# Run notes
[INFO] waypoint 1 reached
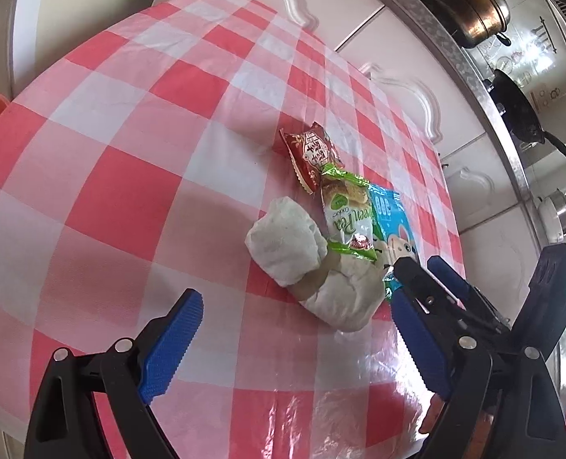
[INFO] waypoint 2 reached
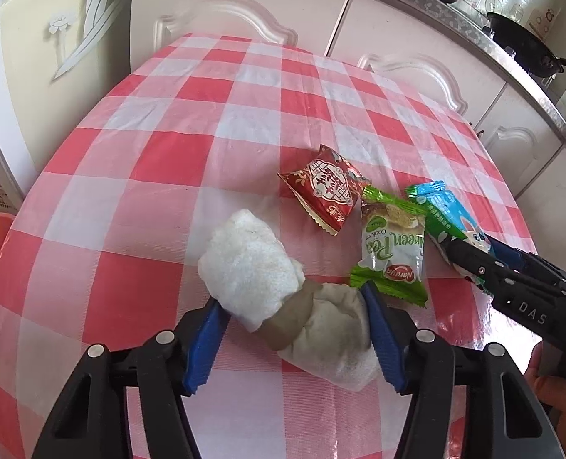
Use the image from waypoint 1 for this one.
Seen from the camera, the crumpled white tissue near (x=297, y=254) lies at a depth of 13.5 centimeters.
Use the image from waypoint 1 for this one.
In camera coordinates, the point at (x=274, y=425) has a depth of 11.8 centimeters.
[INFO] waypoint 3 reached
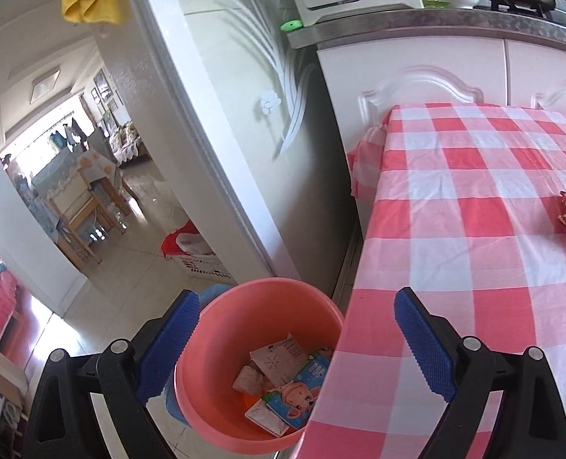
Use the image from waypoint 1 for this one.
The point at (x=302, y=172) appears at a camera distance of 18.7 centimeters.
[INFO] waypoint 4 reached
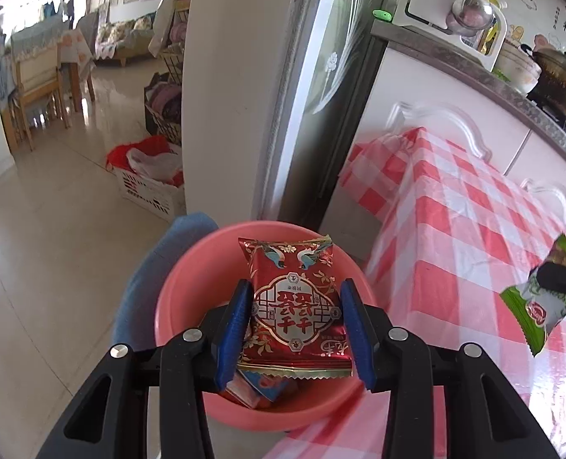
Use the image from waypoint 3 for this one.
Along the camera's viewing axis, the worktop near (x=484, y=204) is 20.4 centimeters out.
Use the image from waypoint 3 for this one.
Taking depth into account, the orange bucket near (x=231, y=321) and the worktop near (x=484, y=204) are 35.3 centimeters apart.
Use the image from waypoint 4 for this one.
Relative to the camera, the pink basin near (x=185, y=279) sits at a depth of 23.9 centimeters.
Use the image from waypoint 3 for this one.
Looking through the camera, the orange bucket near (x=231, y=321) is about 34.6 centimeters away.
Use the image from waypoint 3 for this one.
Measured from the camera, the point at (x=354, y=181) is 60.4 centimeters away.
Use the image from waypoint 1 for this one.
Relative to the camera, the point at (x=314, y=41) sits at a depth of 36.4 centimeters.
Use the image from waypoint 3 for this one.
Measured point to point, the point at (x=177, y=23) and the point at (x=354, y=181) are 51.3 centimeters apart.
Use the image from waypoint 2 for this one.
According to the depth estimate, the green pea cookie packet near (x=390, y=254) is 14.1 centimeters from the camera.
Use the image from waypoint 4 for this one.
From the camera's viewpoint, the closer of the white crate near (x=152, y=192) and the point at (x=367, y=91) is the point at (x=367, y=91).
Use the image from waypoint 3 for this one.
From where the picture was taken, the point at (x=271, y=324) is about 37.5 centimeters away.
